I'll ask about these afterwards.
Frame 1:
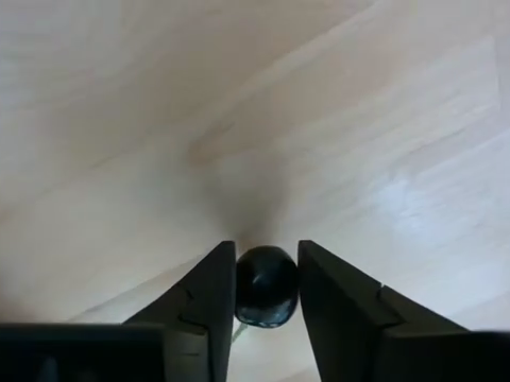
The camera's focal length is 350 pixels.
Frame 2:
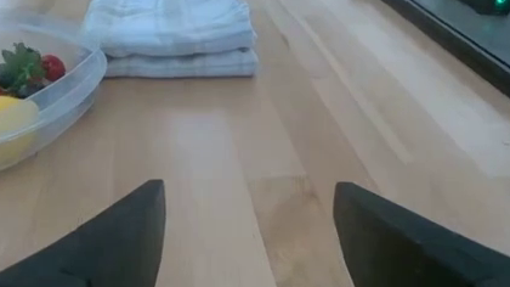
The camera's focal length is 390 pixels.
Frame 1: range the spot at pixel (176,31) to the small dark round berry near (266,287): 7.4 cm
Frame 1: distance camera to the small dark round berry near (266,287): 10.2 cm
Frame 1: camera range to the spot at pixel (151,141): 9.9 cm
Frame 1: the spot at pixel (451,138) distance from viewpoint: 12.0 cm
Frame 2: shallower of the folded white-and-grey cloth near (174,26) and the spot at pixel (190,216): the spot at pixel (190,216)
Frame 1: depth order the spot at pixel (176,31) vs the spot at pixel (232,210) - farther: the spot at pixel (232,210)
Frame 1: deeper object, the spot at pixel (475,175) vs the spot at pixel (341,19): the spot at pixel (475,175)
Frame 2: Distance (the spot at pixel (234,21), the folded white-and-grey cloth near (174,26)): 5.9 cm
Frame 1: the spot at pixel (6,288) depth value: 11.8 cm
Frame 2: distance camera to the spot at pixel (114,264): 6.9 cm
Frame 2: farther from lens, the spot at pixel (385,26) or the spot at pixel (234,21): the spot at pixel (385,26)
